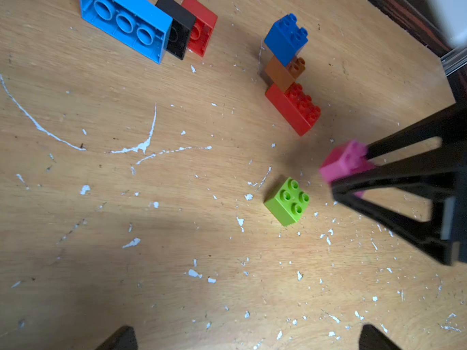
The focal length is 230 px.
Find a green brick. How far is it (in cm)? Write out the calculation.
Position in the image: (287, 204)
Edges: (275, 216), (302, 190)
Size in pixels = √((302 - 275)² + (216 - 190)²) = 37 px
Real size ≈ 3.5 cm
Depth = focal length · real size / size in pixels = 230 · 3.5 / 37 = 21.8 cm
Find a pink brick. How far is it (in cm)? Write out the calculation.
Position in the image: (347, 162)
Edges: (319, 170), (366, 152)
Size in pixels = √((366 - 319)² + (170 - 152)²) = 50 px
Real size ≈ 3.5 cm
Depth = focal length · real size / size in pixels = 230 · 3.5 / 50 = 16.1 cm
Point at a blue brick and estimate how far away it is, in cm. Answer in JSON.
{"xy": [131, 19], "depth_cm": 18.3}
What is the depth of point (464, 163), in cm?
10.6
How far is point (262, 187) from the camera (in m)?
0.23
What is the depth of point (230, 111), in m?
0.24
